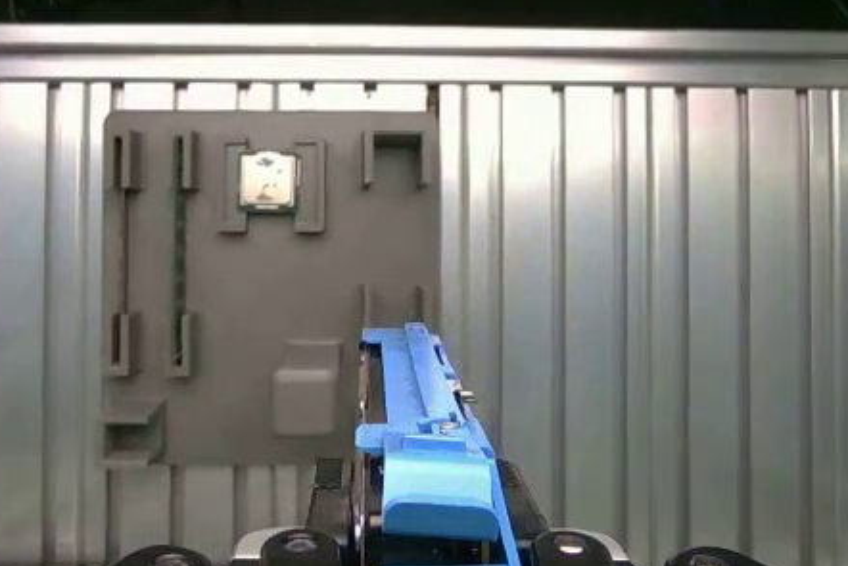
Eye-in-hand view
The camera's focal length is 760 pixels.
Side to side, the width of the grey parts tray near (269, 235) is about 20.4 centimeters.
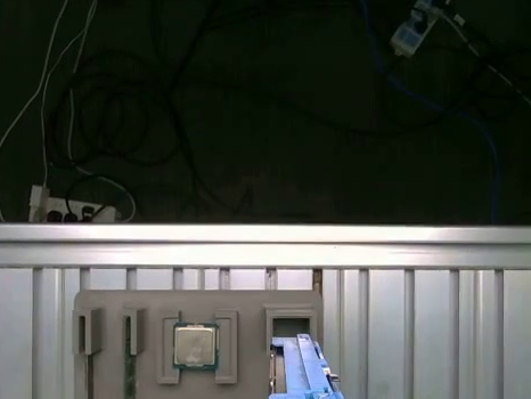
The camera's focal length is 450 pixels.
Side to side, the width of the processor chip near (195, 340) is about 3.4 centimeters.
